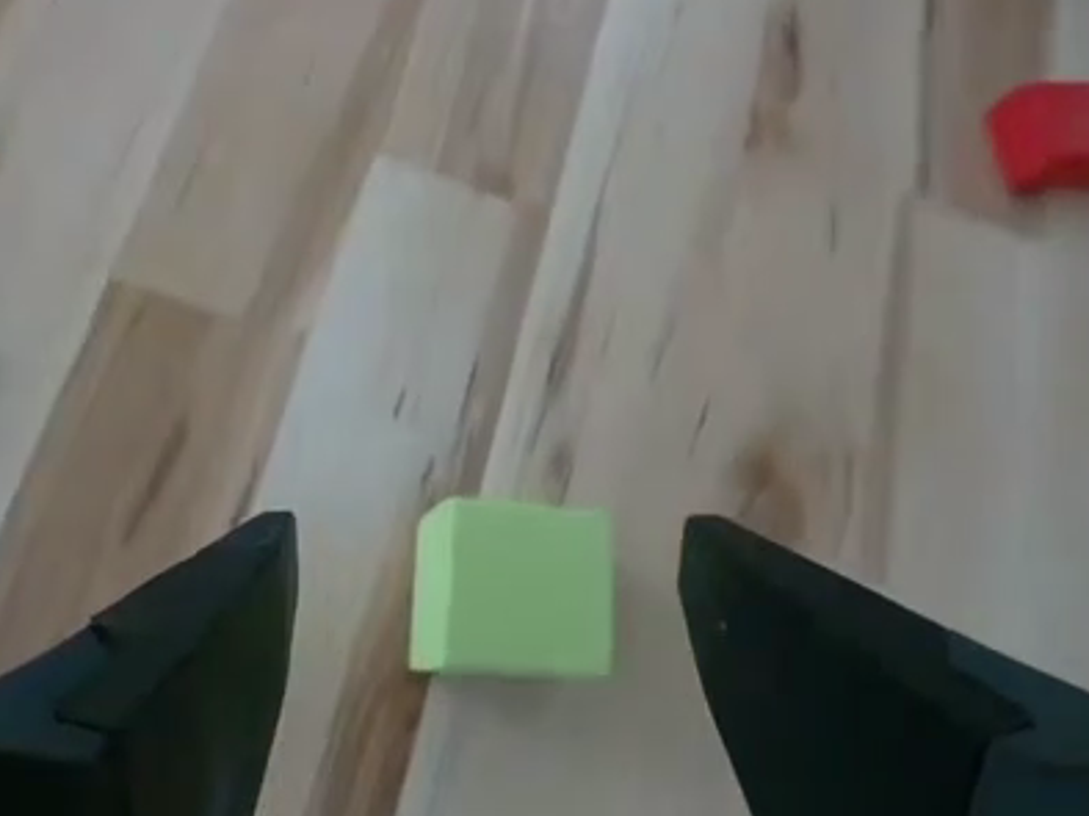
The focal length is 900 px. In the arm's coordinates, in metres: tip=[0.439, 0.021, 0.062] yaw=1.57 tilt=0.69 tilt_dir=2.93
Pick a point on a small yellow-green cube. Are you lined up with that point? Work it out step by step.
Small yellow-green cube: at (512, 587)
Going straight down, the gripper lands at: (436, 601)
Gap right in the image ~ 0.013 m
Gap up in the image ~ 0.003 m
Image right, in the arm's axes = (cos(yaw), sin(yaw)) = (cos(1.57), sin(1.57)) = (0.001, 1.000)
Image up, in the arm's axes = (-sin(yaw), cos(yaw)) = (-1.000, 0.001)
Move = gap right * image right + gap up * image up = 0.013 * (0.001, 1.000) + 0.003 * (-1.000, 0.001) = (-0.003, 0.013) m
Goal = tip + move = (0.439, 0.021) + (-0.003, 0.013) = (0.436, 0.034) m
Length of the move = sqrt((-0.003)**2 + 0.013**2) = 0.013 m
Lined up (within 0.02 m)? 0.013 < 0.02, so yes
